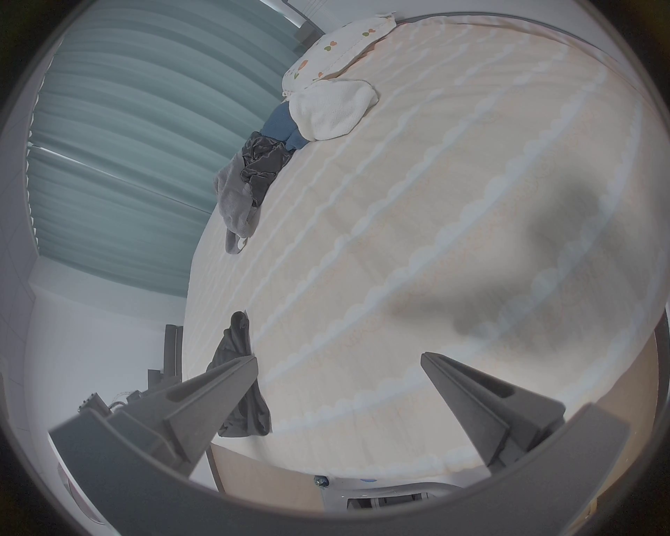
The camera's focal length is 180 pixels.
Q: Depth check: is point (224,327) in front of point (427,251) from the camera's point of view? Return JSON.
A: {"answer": false}
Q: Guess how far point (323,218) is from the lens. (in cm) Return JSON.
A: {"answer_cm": 24.2}
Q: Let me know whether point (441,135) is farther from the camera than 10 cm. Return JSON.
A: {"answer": true}
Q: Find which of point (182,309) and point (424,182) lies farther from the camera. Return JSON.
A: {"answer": "point (182,309)"}
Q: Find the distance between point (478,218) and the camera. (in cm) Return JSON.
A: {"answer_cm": 11.5}
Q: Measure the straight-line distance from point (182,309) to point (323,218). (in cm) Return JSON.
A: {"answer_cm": 303.1}
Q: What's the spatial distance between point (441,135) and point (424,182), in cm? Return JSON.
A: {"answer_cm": 6.4}
